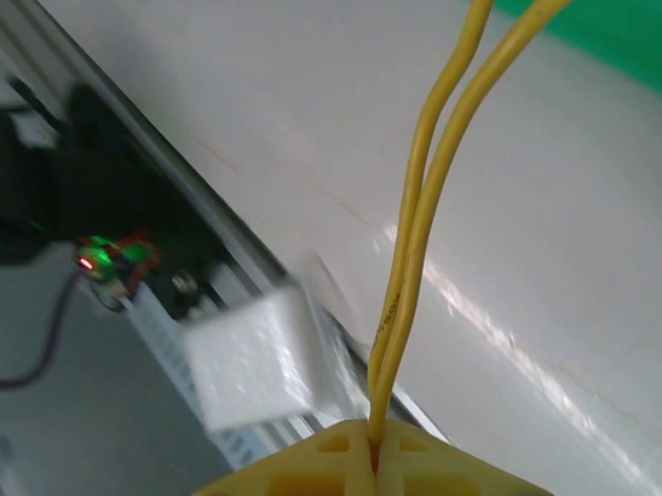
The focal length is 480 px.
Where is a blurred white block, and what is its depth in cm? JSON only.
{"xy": [252, 361], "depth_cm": 26.8}
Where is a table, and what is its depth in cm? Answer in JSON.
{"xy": [612, 264], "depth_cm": 18.5}
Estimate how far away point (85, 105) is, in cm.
35.5
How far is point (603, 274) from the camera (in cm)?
18.8
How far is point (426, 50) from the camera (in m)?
0.215
